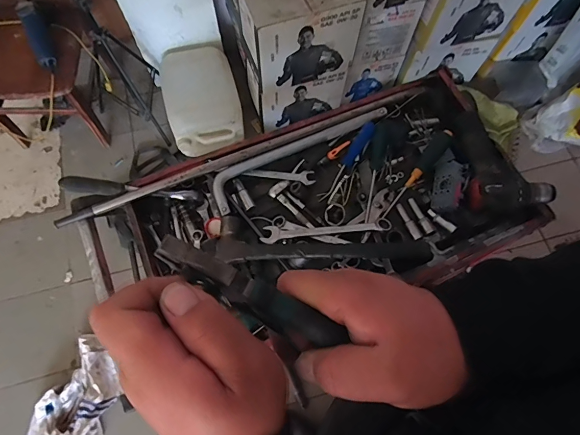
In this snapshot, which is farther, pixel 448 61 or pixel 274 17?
pixel 448 61

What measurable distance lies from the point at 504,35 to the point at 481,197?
1191 mm

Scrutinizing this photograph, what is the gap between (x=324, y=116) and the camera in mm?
778

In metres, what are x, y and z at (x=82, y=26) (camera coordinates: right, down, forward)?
(-0.744, -0.685, 1.412)

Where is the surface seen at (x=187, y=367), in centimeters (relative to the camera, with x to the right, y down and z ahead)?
(-5.3, 7.8, 20.4)

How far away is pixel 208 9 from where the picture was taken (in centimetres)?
146.6

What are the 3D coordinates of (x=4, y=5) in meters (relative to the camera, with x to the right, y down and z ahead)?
(-1.049, -0.779, 1.443)

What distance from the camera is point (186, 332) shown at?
0.21 metres

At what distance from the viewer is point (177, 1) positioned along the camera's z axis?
1.41 meters

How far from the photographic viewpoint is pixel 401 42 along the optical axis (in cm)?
146.4

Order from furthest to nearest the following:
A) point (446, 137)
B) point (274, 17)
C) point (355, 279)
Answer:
1. point (274, 17)
2. point (446, 137)
3. point (355, 279)

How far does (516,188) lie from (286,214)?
16.31 inches

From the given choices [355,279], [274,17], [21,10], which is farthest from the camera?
[21,10]

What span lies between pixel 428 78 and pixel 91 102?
4.582ft

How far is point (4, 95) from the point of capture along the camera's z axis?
1.26m

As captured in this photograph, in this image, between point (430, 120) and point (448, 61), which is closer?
point (430, 120)

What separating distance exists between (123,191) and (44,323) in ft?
3.31

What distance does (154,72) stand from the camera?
1.61 metres

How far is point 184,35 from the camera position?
154.7cm

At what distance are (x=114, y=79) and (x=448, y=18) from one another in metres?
1.32

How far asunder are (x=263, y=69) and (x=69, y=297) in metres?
1.08

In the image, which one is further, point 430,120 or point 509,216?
point 430,120

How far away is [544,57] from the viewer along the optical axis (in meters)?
1.65
